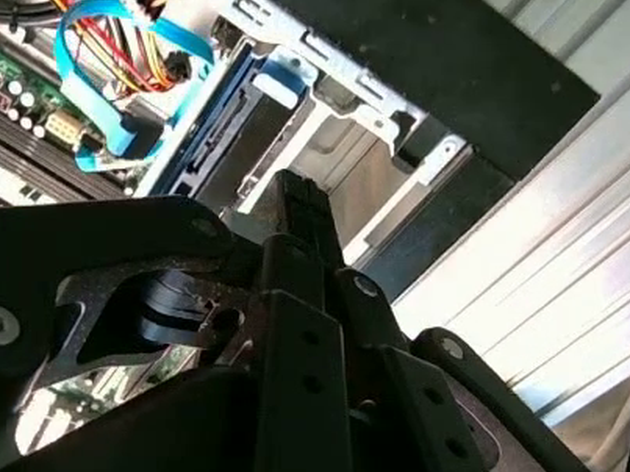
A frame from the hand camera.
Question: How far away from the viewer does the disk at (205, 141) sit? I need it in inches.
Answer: It's about 9.2 in away.

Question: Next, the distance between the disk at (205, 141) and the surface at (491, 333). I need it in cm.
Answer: Looks like 30.9 cm.

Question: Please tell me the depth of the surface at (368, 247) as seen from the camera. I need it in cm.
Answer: About 23.7 cm.

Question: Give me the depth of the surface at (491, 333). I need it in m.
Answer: It's roughly 0.468 m from the lens.

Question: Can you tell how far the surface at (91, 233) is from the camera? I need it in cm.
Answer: Approximately 9.4 cm.

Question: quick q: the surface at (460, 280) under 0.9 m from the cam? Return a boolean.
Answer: True

